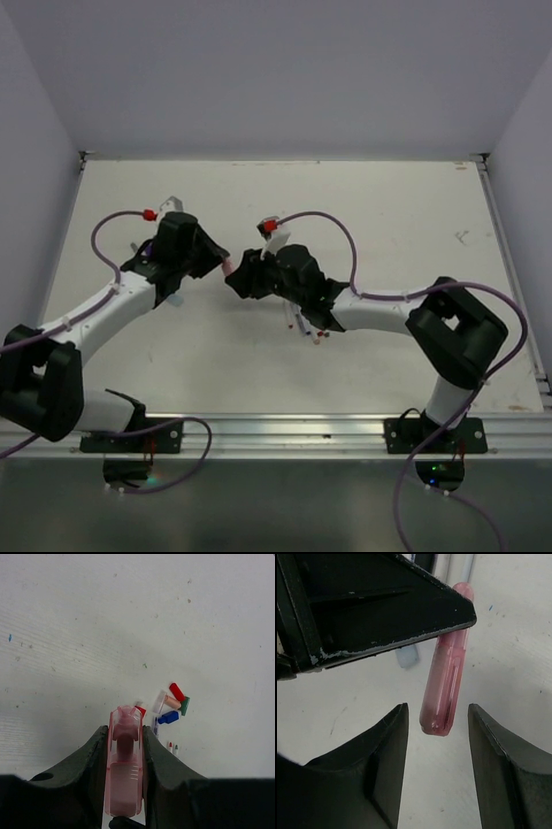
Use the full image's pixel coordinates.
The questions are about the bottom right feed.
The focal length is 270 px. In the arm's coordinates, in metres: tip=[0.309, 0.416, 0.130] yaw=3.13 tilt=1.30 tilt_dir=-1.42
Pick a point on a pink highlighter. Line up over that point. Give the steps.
Pink highlighter: at (448, 669)
Going straight down, the gripper lands at: (437, 699)
Gap right in the image ≈ 0.011 m
Gap up in the image ≈ 0.013 m
Image right, in the arm's axes = (cos(yaw), sin(yaw)) = (cos(3.13), sin(3.13)) = (-1.000, 0.012)
Image up, in the arm's axes = (-sin(yaw), cos(yaw)) = (-0.012, -1.000)
Move = gap right × image right + gap up × image up = 0.011 × (-1.000, 0.012) + 0.013 × (-0.012, -1.000) = (-0.011, -0.013) m
New position = tip + move = (0.309, 0.416) + (-0.011, -0.013) = (0.298, 0.403) m
Length of the move = √((-0.011)² + (-0.013)²) = 0.017 m
Lined up before moving (within 0.02 m)? 0.017 < 0.02, so yes
